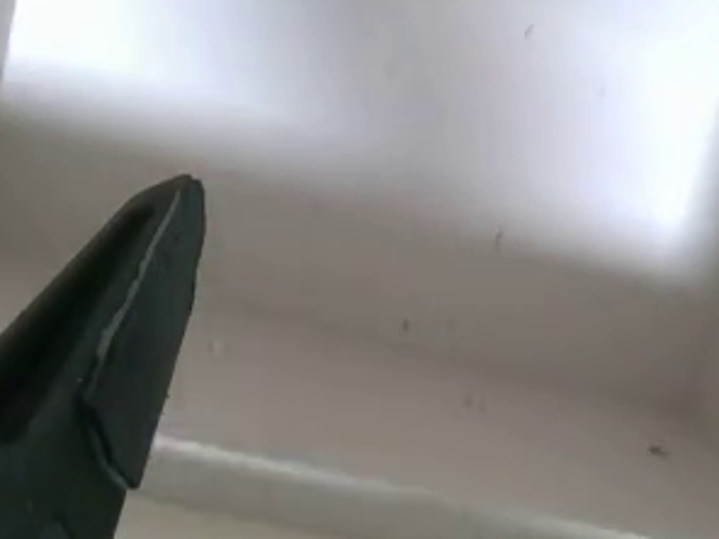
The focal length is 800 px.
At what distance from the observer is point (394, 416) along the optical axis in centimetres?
28.1

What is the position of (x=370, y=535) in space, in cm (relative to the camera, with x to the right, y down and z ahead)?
(0.4, 7.4, 22.8)

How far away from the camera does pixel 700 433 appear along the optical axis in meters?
0.316

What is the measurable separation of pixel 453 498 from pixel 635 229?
0.173m

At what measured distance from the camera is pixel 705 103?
0.336 meters

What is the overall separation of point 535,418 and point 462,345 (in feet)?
0.189

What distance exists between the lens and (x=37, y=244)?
0.356 metres

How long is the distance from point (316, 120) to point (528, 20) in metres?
0.102

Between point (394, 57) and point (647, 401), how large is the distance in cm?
18.9

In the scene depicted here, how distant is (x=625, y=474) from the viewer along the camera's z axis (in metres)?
0.269

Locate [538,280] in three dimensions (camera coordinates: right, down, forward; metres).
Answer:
(0.080, 0.005, 0.352)

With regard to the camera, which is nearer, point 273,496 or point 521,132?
point 273,496

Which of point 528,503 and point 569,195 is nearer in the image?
point 528,503

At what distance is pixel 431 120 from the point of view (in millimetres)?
344

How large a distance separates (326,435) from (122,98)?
0.181 meters

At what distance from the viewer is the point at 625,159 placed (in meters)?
0.342

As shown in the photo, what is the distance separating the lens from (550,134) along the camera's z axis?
0.343 m

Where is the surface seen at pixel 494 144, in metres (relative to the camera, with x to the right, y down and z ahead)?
(0.060, -0.055, 0.344)

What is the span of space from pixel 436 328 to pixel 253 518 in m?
0.148

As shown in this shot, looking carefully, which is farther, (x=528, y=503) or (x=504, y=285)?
(x=504, y=285)

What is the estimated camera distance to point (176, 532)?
215mm
